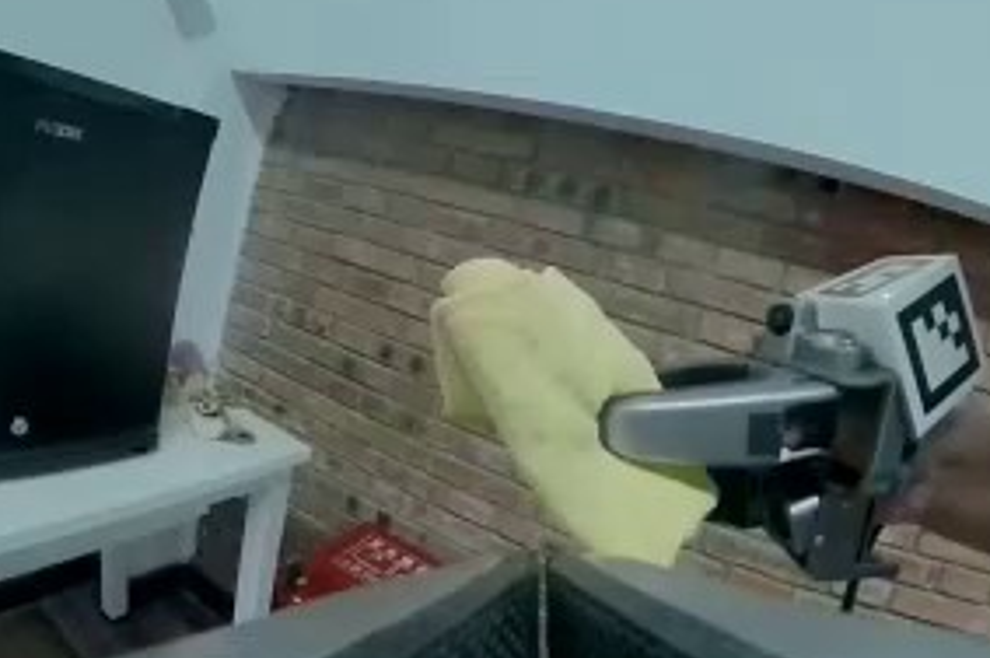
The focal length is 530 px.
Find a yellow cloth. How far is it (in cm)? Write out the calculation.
Location: (533, 355)
Opposite edges: (514, 463), (630, 347)
Apparent size = sqrt((630 - 514)**2 + (463 - 347)**2) = 164 px
Actual size ~ 6.8 cm
Distance from the camera = focal length * actual size / apparent size = 530 * 6.8 / 164 = 22.0 cm
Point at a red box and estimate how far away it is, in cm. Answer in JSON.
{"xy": [372, 554], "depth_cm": 96.0}
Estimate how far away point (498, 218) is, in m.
1.020
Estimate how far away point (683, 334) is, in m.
0.901
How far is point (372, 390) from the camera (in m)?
1.093
